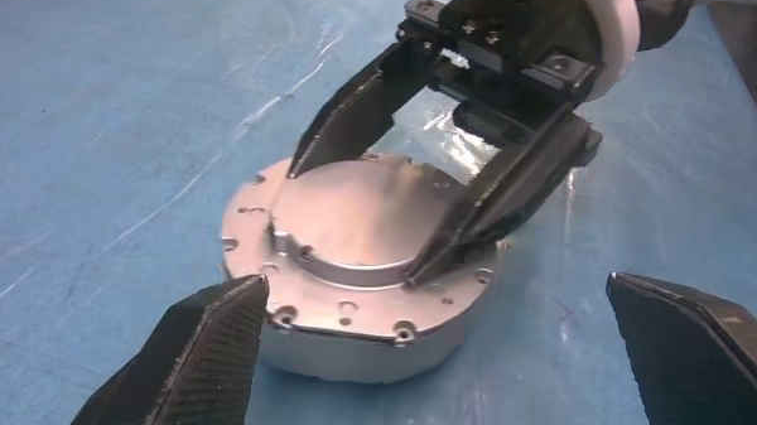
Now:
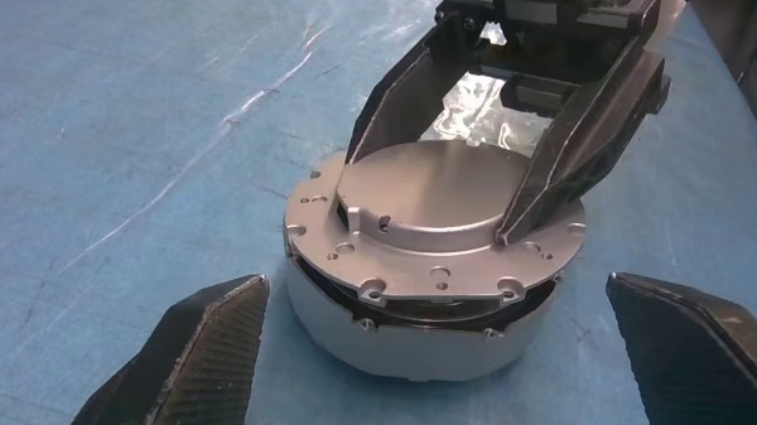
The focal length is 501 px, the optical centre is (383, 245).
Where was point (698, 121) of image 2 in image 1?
[699, 118]
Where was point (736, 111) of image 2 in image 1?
[739, 107]
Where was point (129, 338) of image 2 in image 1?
[155, 312]
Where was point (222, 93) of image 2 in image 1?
[242, 99]
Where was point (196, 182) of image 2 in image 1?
[216, 178]
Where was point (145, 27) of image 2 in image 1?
[174, 40]
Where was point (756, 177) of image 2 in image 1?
[754, 170]
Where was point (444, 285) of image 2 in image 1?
moved
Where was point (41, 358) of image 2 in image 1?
[80, 328]
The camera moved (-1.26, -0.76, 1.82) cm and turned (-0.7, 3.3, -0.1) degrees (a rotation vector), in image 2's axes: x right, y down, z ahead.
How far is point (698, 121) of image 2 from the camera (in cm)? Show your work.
Match in image 1: (699, 118)
Lens distortion: small
With the camera's turn undone = (699, 118) rotated by (0.7, -3.3, 0.1) degrees = (661, 116)
Shift in x = 661 - 698 = -37 px
Pixels from centre = 661 - 383 = 278 px
Depth = (focal length · move right - pixels from centre · move ahead) / shift = (501 · (-1.26) - 278 · 1.82) / (-37) = (-631.26 - 505.96) / (-37) = -1137.22 / (-37) = 30.7 cm
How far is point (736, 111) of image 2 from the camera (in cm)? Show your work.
Match in image 1: (739, 107)
Lens distortion: too large to triangulate
Depth by eye ≈ 32.8 cm
